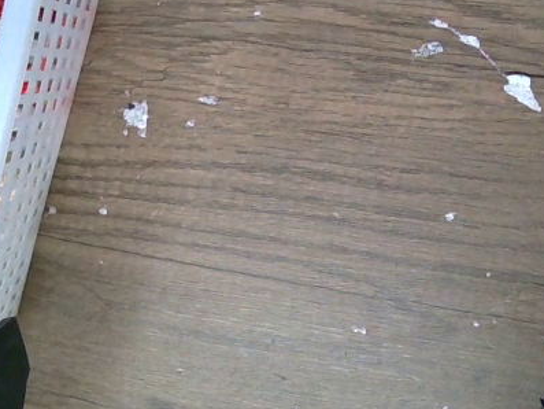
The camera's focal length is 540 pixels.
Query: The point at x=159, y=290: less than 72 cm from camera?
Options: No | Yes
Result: Yes
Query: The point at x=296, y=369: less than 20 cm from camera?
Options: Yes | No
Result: No
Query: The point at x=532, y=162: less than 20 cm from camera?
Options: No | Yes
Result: No
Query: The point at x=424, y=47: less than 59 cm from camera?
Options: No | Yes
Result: Yes
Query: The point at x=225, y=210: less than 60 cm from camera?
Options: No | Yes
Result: Yes
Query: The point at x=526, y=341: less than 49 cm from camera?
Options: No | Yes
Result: Yes
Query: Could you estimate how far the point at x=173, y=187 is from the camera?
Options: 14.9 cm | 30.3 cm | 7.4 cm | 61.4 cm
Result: 30.3 cm
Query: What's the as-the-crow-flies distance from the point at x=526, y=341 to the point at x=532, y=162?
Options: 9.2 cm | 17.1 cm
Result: 9.2 cm
